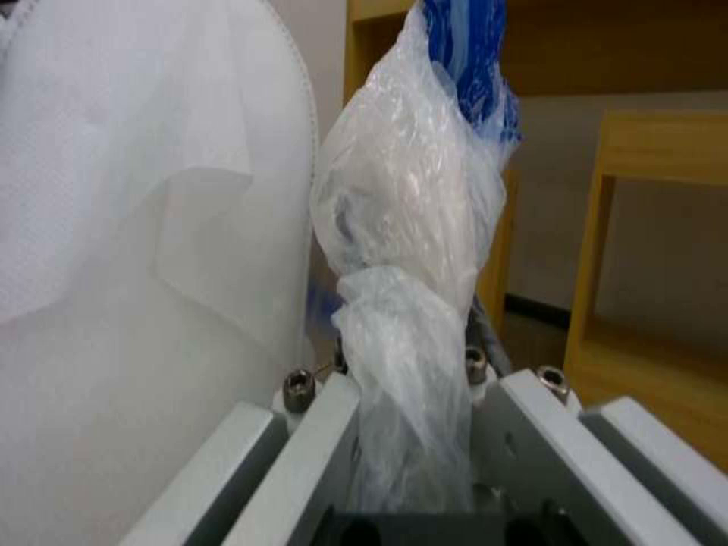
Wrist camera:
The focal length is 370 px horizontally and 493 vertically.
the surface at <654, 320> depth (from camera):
109.7cm
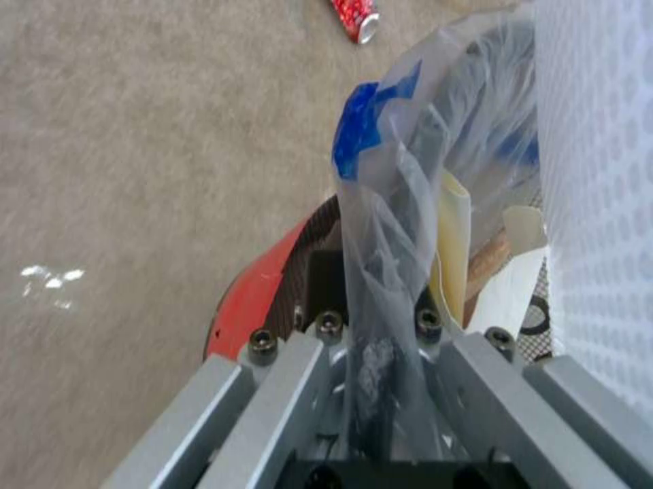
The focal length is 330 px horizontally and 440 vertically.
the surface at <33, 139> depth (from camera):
39.9cm
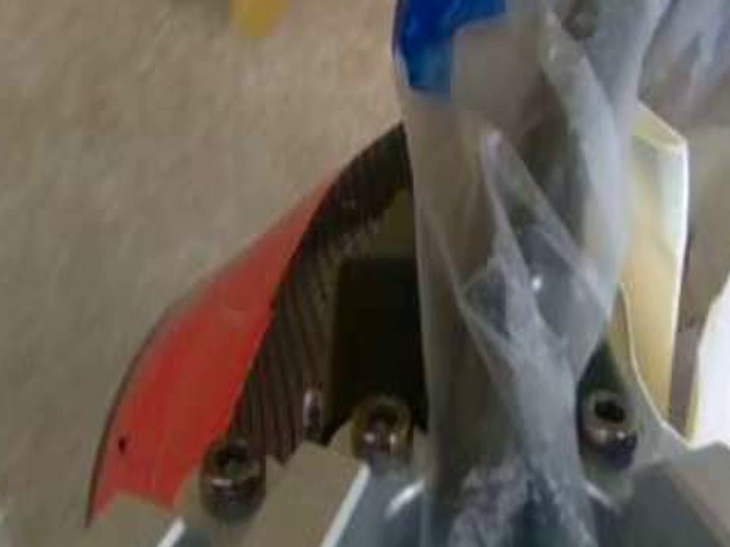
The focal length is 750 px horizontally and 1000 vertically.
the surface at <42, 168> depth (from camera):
43.3cm
